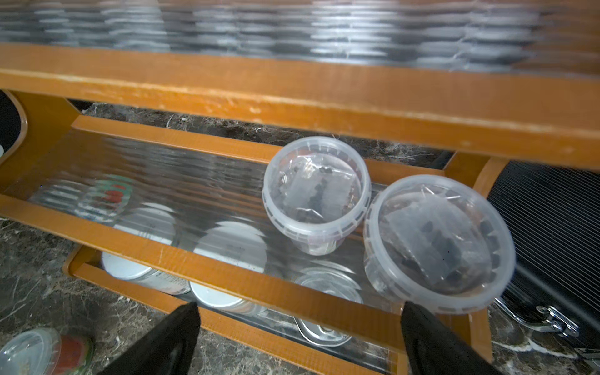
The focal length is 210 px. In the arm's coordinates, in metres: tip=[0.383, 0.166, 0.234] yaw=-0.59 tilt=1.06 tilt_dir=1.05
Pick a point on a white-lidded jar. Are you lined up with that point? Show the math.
White-lidded jar: at (317, 180)
Where the gripper would land, going straight down: (309, 324)
Offset right in the picture ~ 0.012 m
Offset up in the picture ~ 0.072 m
Picture right, in the arm's axes = (cos(yaw), sin(yaw)) = (cos(-0.59), sin(-0.59)) = (0.831, -0.556)
Picture up, in the arm's axes = (-sin(yaw), cos(yaw)) = (0.556, 0.831)
Move = offset right * picture right + offset up * picture up = 0.012 * (0.831, -0.556) + 0.072 * (0.556, 0.831) = (0.050, 0.053) m
Goal = tip + move = (0.383, 0.166) + (0.050, 0.053) = (0.433, 0.219) m
Length of the move = sqrt(0.050**2 + 0.053**2) = 0.073 m
Lined up (within 0.02 m)? 0.073 >= 0.02, so no
